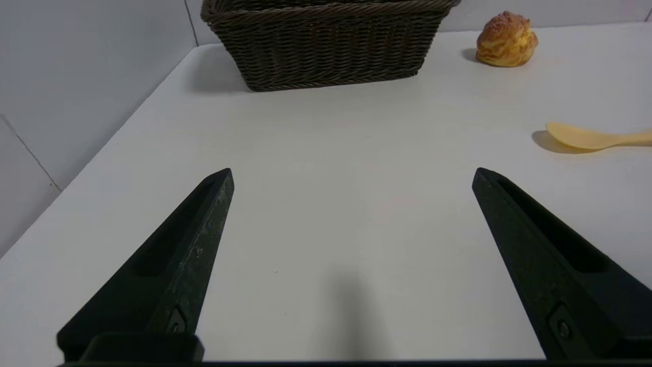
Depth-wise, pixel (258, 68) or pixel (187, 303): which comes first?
Pixel (187, 303)
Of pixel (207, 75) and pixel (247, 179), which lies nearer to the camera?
Pixel (247, 179)
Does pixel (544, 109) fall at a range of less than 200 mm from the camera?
No
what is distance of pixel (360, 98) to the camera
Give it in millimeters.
402 mm
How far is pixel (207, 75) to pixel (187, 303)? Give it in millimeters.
464 mm
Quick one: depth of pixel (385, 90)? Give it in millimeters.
414 mm
